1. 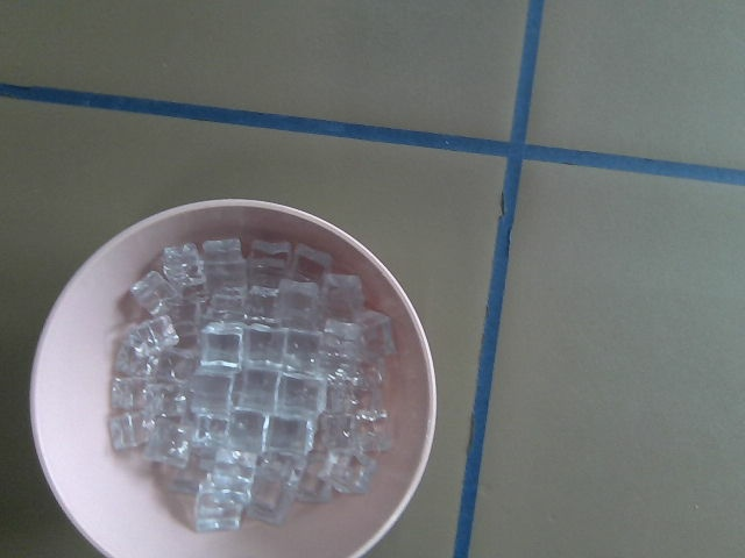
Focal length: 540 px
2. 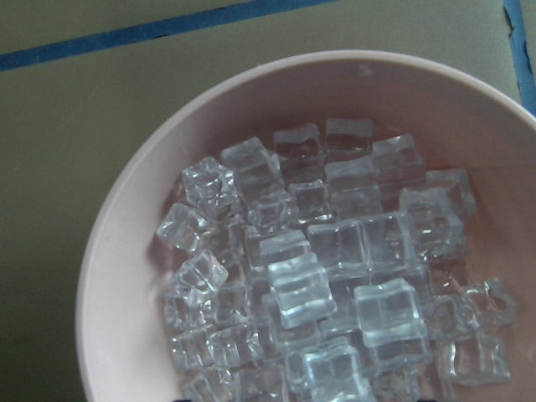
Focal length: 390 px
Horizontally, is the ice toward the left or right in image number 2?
right
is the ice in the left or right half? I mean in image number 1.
left
